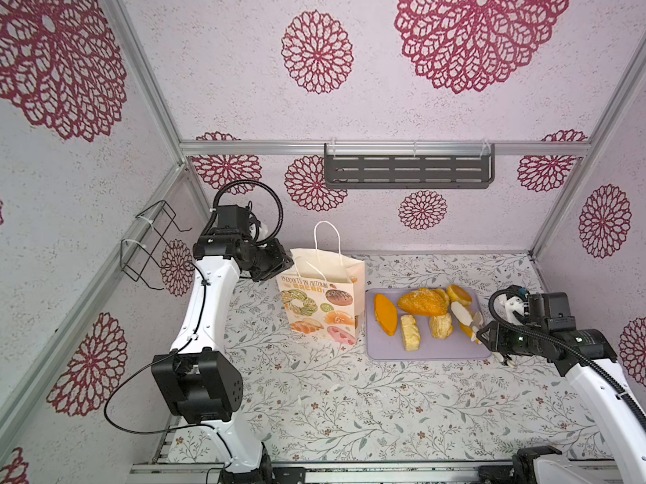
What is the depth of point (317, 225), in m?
0.834
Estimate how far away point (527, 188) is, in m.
1.077
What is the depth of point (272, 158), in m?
0.991
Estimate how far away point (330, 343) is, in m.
0.996
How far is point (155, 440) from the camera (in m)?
0.853
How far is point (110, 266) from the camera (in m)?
0.697
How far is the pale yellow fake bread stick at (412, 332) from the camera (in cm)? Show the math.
True size ≈ 11.2 cm
Edge pixels: (409, 313), (414, 351)
Apparent size = √((414 - 409)² + (351 - 313)²) = 38 px
Focal length ≈ 330 px
Depth = focal length × true size / apparent size = 330 × 11.2 / 38 = 97.3 cm
